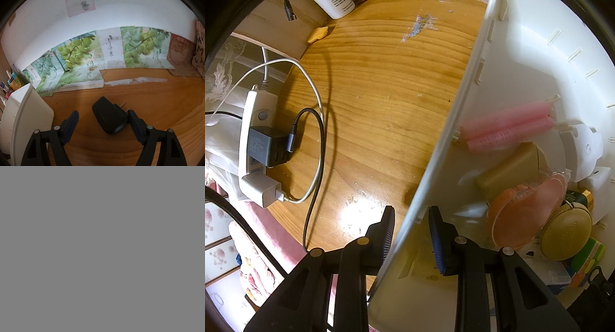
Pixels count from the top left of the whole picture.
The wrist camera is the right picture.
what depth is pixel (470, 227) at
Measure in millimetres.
About 231mm from the camera.
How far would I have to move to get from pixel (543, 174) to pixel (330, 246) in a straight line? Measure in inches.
About 17.2in.
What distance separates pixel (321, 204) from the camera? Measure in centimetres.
About 29.5cm.
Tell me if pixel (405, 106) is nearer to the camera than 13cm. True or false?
false
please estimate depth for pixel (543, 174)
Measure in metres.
0.160m, roughly.
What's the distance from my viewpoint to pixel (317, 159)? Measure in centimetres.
Estimated at 28.8cm.
